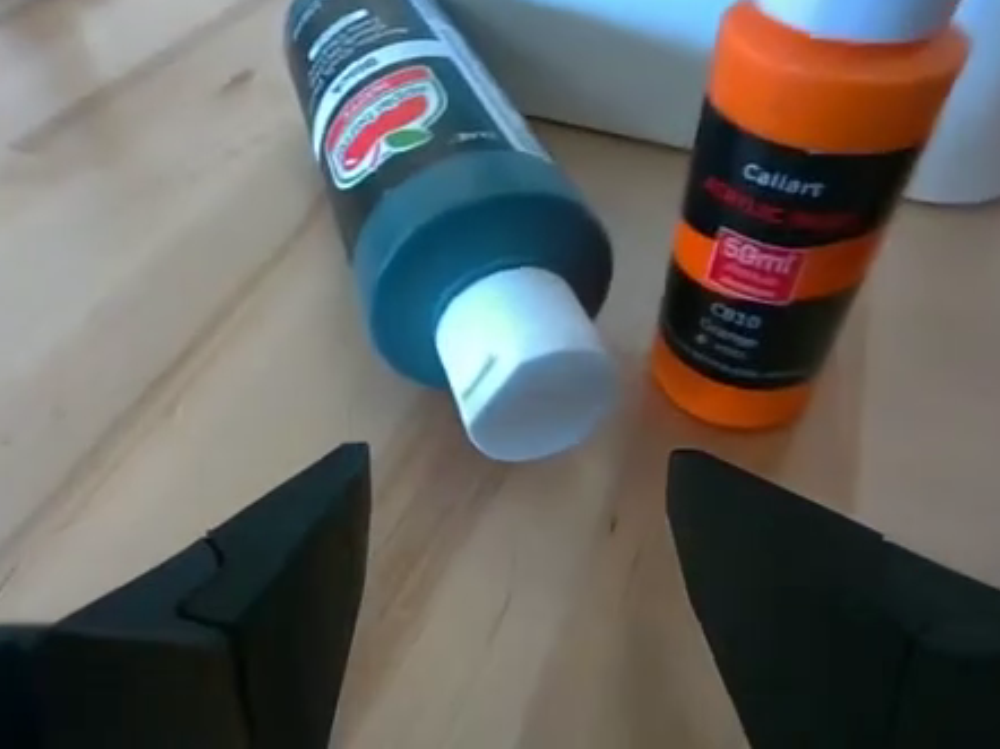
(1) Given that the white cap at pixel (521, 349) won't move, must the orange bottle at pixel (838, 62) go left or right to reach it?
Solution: left
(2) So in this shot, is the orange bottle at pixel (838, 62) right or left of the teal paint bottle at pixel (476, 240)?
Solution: right
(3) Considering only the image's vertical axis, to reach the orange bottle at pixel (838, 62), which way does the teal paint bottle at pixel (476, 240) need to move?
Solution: up
